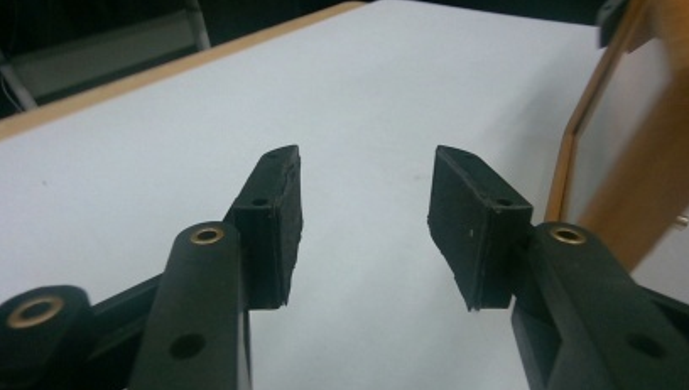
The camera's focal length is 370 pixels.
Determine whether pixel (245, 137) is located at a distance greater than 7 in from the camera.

yes

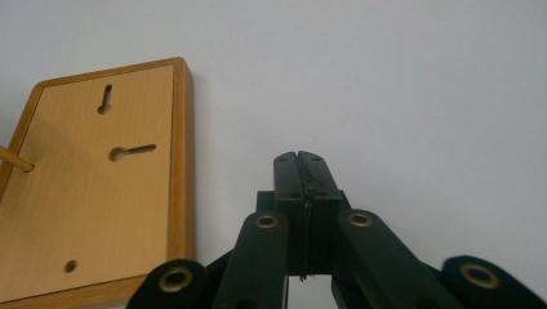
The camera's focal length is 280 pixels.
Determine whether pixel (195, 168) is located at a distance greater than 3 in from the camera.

yes

